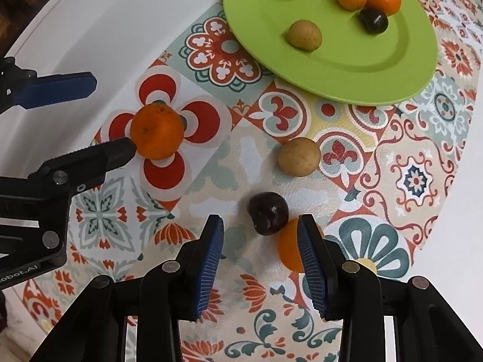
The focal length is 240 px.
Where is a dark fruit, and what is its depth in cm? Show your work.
Position in the image: (268, 210)
Opposite edges: (260, 192), (277, 231)
Apparent span = √((277 − 260)² + (231 − 192)²) = 43 px
Actual span ≈ 2.8 cm
Depth = focal length × actual span / apparent span = 240 × 2.8 / 43 = 15.6 cm
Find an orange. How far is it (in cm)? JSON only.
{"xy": [157, 130], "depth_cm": 14.9}
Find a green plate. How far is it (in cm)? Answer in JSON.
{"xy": [356, 66], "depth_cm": 18.9}
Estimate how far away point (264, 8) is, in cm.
19.6
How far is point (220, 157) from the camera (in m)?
0.179
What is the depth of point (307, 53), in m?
0.188
